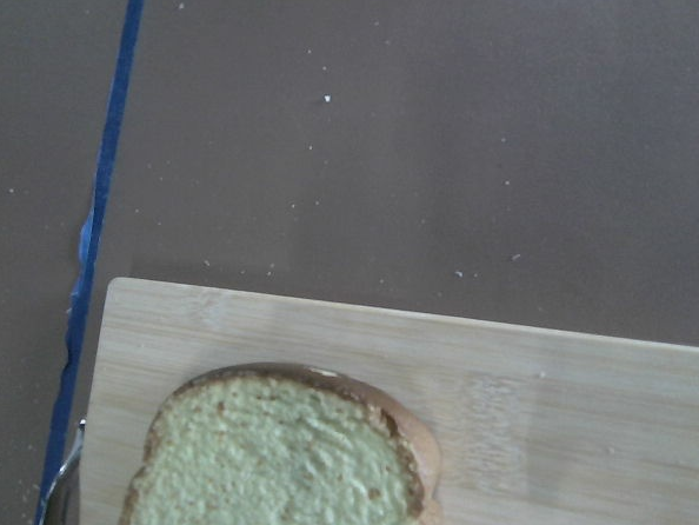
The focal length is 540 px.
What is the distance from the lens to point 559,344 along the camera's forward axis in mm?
182

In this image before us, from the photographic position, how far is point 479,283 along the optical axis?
204 millimetres

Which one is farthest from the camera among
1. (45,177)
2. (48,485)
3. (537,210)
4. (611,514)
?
(45,177)

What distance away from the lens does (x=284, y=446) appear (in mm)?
183

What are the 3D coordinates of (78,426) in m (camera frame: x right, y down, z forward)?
(-0.125, 0.076, 0.252)

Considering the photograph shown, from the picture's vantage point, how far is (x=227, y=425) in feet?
0.622

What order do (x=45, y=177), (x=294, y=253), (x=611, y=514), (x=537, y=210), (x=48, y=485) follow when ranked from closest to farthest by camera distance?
(x=611, y=514), (x=537, y=210), (x=294, y=253), (x=48, y=485), (x=45, y=177)

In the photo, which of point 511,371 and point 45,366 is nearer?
point 511,371

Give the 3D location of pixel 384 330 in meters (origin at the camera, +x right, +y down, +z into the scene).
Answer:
(0.013, 0.025, 0.199)

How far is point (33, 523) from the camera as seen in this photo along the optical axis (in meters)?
0.253

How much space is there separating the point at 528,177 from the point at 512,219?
0.017m

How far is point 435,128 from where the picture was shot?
0.710ft

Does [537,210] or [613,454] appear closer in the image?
[613,454]

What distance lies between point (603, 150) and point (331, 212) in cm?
10.6

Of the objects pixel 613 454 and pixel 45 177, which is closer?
pixel 613 454

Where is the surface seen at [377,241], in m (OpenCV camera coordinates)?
(0.011, -0.008, 0.219)

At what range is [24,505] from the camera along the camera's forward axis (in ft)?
0.840

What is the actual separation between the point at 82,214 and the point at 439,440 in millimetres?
198

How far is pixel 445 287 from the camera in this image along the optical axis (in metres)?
0.208

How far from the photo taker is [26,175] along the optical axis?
280mm

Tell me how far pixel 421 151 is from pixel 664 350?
11.1cm

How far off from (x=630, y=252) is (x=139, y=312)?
19.3cm

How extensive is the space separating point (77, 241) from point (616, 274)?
23.8cm
